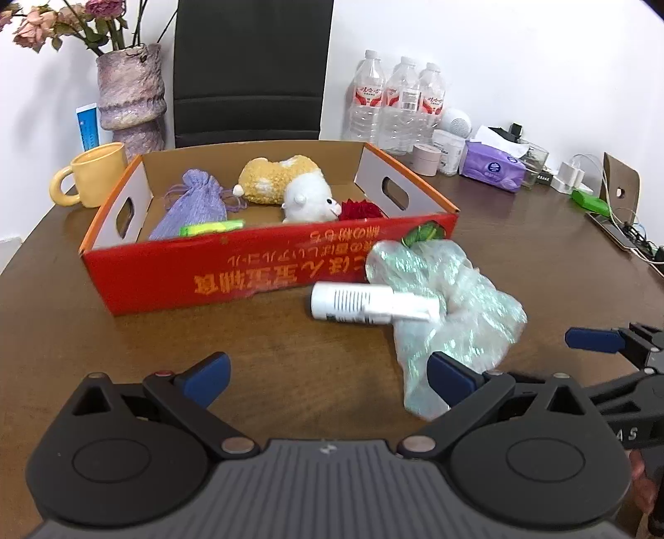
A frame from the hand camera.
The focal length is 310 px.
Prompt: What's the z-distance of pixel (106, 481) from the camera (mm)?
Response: 38 millimeters

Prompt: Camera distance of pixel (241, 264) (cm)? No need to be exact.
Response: 23 centimeters

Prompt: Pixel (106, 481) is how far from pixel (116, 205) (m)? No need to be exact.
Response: 0.30 meters

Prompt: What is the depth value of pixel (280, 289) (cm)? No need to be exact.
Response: 27 centimeters

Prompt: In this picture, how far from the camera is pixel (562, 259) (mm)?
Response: 382 millimeters

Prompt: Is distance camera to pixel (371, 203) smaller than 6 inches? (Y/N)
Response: N

